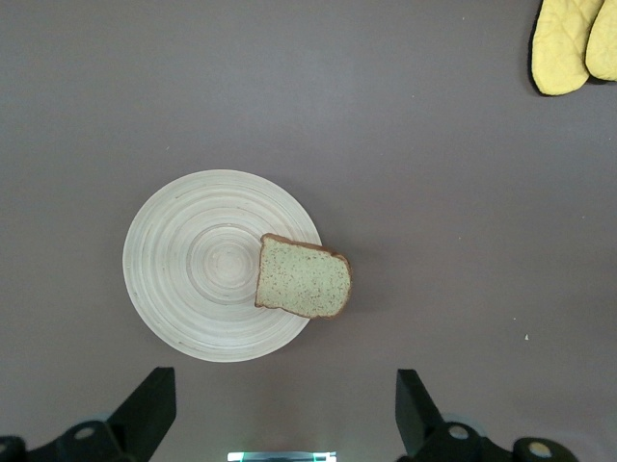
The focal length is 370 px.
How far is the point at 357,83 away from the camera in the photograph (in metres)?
0.548

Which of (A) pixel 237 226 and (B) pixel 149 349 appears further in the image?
(B) pixel 149 349

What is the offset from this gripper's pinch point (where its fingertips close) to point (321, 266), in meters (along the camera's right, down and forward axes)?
(0.025, -0.017, 0.377)

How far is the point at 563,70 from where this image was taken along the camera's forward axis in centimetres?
54.7

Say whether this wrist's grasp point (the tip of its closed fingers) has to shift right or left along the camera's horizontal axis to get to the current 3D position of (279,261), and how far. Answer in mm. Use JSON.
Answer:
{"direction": "left", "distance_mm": 38}

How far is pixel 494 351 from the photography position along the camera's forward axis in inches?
25.74

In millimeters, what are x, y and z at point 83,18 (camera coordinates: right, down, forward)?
(-314, -298, 509)

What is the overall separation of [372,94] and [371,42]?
0.235 feet

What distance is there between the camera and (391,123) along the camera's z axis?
56.3 centimetres

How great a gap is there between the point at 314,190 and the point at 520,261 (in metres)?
0.364

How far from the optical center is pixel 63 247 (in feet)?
1.888

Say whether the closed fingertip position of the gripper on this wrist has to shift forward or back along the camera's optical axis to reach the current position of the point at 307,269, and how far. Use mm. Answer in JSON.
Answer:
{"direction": "forward", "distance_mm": 384}

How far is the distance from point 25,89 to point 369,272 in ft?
1.882

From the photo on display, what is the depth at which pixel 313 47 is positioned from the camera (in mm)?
534

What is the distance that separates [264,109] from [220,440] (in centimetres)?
57.1

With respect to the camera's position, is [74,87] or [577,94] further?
[577,94]

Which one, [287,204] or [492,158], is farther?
[492,158]

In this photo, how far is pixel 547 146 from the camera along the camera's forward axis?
58.3 cm

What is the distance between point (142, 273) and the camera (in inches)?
22.11

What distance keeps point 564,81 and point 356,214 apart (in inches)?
14.36

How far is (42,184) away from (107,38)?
0.234 metres

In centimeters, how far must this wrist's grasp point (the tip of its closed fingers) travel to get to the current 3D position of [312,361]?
50.0

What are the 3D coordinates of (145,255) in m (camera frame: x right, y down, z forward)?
(-0.249, 0.031, 0.558)

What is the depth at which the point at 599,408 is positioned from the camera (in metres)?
0.691

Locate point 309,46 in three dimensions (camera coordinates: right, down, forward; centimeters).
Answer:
(-0.2, -27.1, 53.3)
